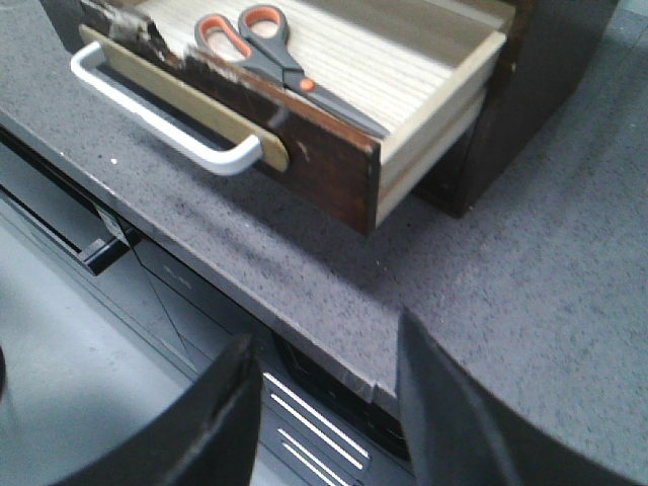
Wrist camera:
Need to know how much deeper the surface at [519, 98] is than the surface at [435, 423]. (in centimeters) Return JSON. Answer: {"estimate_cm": 28.8}
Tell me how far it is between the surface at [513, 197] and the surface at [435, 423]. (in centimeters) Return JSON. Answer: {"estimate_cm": 41.6}
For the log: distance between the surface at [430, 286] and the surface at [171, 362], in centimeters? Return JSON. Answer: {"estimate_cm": 98.9}
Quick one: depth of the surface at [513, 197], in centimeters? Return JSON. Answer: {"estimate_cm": 46.3}
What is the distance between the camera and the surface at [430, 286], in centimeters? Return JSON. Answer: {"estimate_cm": 40.8}
